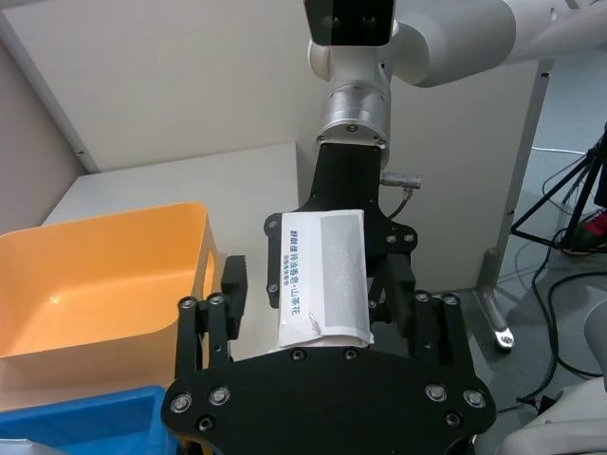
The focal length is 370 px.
| depth of the spot at pixel (139,252) | 21.0 in |
| the spot at pixel (355,425) range from camera | 3.6 in |
| camera range to the spot at pixel (407,143) | 36.9 in |
| the spot at pixel (591,289) vs the spot at pixel (68,49) closest | the spot at pixel (68,49) |
